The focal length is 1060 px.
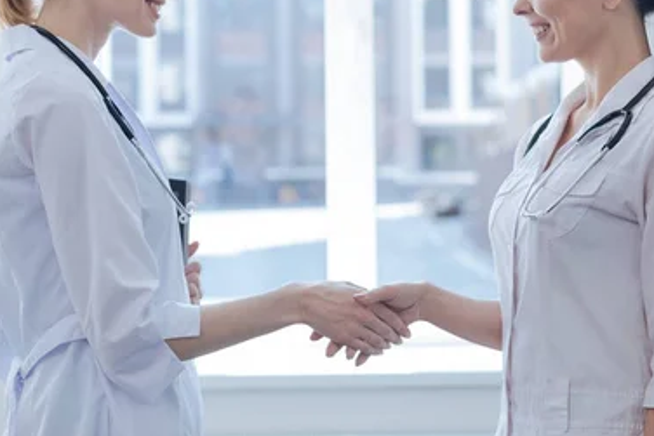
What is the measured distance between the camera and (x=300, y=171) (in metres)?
3.05

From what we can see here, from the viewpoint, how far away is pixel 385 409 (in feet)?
8.71

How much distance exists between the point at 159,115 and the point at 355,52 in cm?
60

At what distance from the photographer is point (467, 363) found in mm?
2766

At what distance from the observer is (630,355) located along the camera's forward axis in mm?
1440

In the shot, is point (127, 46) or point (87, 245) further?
point (127, 46)

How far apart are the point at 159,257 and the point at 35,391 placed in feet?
0.79

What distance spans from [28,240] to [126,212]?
15cm

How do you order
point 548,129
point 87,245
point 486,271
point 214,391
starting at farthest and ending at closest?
point 486,271 → point 214,391 → point 548,129 → point 87,245

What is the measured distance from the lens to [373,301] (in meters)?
1.83

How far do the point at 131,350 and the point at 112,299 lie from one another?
74 mm

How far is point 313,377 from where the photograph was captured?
263cm

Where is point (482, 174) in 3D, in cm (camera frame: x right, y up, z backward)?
(46, 13, -310)

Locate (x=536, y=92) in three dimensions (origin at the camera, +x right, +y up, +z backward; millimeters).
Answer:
(607, 363, -3049)

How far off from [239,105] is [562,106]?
1474 millimetres

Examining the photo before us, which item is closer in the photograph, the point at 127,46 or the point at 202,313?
the point at 202,313

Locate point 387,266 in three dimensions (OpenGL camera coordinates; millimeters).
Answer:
(173, -140, -3055)

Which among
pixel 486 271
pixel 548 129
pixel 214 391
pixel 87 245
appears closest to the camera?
pixel 87 245

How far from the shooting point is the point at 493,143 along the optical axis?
308cm

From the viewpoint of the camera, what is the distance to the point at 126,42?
3064 mm

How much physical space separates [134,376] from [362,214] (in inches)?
64.1

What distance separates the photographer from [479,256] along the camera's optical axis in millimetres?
3123
